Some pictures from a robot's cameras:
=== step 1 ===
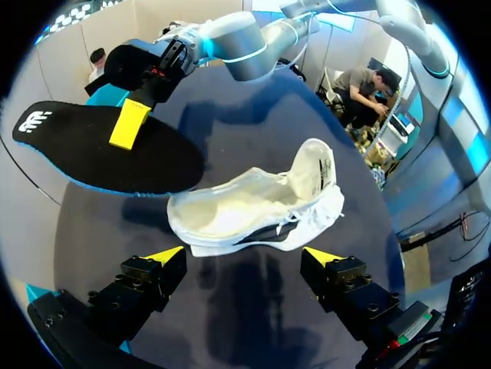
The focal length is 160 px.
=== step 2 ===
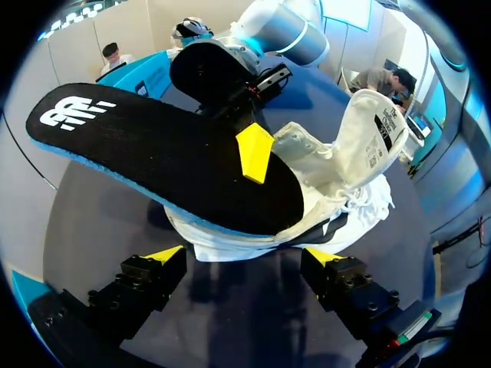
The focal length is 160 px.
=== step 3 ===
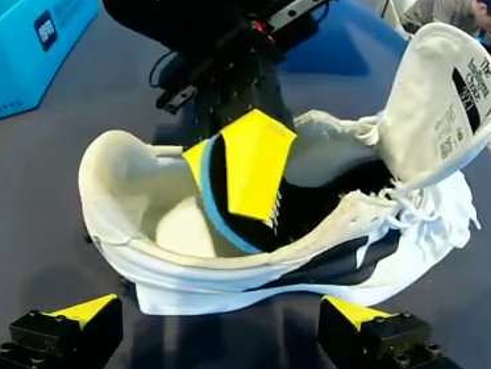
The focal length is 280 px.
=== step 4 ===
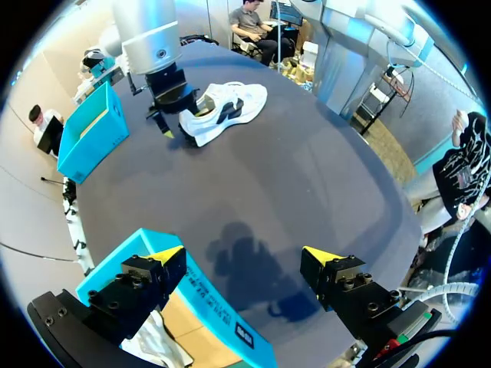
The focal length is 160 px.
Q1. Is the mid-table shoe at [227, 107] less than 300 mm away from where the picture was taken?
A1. No

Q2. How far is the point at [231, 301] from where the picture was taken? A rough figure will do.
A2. 295 mm

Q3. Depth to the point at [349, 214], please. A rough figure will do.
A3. 360 mm

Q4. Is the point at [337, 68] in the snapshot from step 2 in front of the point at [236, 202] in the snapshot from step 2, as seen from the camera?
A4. No

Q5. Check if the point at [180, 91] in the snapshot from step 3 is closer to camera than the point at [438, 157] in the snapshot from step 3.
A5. No

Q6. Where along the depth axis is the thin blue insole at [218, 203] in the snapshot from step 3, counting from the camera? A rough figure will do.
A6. 117 mm

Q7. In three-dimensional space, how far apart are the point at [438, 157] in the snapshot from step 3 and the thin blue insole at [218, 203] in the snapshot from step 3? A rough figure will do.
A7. 102 mm

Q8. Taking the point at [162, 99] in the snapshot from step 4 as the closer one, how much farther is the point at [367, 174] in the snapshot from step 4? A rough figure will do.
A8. 166 mm

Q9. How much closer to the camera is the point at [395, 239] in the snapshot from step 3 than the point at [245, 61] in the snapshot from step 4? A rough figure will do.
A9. 453 mm

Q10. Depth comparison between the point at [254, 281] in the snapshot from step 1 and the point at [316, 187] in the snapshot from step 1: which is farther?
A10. The point at [254, 281] in the snapshot from step 1

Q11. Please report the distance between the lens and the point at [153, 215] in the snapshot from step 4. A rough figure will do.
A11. 362 mm

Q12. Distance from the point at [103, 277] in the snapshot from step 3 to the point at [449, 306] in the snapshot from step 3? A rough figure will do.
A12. 293 mm

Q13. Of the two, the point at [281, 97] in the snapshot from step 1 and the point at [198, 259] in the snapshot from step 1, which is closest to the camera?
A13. The point at [198, 259] in the snapshot from step 1

